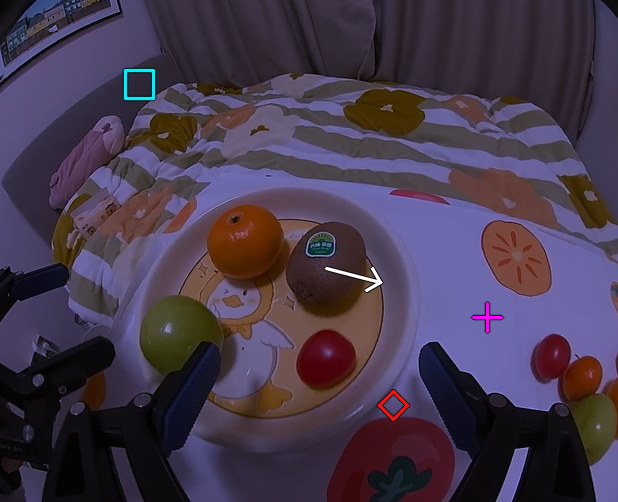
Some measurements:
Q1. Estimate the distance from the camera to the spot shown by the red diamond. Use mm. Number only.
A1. 132

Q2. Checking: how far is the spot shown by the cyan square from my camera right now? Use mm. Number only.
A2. 860

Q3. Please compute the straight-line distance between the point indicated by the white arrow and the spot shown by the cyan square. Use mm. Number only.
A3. 1389

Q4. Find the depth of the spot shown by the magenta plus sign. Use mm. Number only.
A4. 154

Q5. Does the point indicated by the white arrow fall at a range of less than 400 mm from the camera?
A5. Yep

